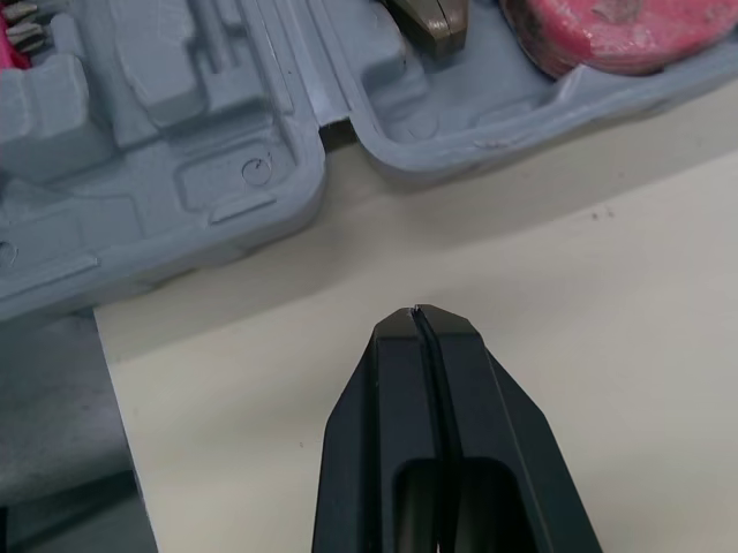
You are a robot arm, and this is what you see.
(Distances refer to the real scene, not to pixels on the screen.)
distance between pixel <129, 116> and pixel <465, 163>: 90 mm
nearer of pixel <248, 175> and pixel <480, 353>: Pixel <480, 353>
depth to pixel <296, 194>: 103 mm
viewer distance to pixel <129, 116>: 121 mm
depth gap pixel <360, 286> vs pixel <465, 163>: 22 mm
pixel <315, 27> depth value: 116 mm
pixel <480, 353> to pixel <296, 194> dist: 56 mm
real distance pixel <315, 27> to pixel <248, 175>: 42 mm
